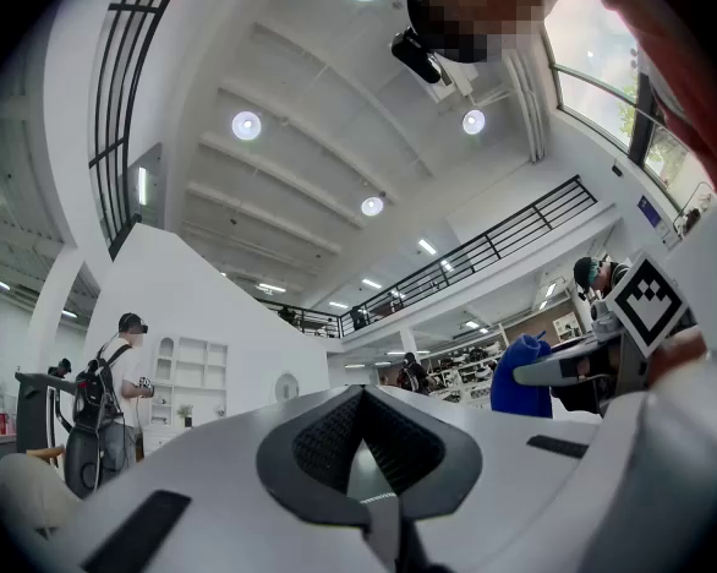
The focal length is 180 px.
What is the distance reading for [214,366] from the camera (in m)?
2.00

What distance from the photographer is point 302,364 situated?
3088mm

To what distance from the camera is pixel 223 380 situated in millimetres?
2019

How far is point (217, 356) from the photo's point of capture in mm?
2077

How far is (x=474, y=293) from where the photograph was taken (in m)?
3.30

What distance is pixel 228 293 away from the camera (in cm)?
254.6

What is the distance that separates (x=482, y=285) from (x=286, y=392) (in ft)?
13.18

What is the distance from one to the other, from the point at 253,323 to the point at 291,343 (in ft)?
2.46

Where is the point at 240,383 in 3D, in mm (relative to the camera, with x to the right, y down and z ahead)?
(-1685, 1375, 2174)

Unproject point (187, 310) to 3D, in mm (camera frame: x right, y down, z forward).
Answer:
(-2337, 309, 1988)

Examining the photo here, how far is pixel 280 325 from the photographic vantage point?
306.0 cm

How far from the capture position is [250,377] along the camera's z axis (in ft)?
7.59

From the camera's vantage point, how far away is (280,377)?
8.766 feet

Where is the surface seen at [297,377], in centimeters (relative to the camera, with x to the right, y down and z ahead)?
(-104.7, 156.8, 289.2)
